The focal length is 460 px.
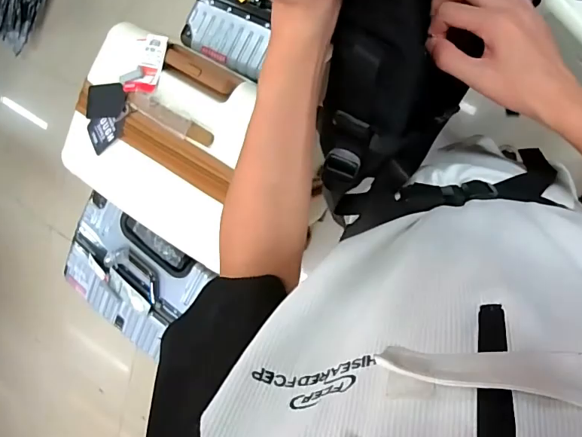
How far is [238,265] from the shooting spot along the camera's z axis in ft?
1.196

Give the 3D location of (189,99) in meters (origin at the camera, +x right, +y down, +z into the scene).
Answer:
(-0.182, -0.206, 0.777)

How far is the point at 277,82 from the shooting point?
0.984 feet

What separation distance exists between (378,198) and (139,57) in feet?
1.959

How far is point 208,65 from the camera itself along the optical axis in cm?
77.8

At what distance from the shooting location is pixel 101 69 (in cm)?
83.6

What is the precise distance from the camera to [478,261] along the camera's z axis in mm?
293

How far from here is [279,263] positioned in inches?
14.65

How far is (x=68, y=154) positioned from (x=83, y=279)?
316mm

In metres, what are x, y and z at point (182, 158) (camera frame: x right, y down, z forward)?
(-0.192, -0.106, 0.796)

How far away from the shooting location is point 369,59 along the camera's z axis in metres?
0.314

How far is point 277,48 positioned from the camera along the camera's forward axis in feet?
0.952

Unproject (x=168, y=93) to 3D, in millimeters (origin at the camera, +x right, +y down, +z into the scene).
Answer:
(-224, -221, 786)

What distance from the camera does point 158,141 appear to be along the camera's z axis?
0.801 metres
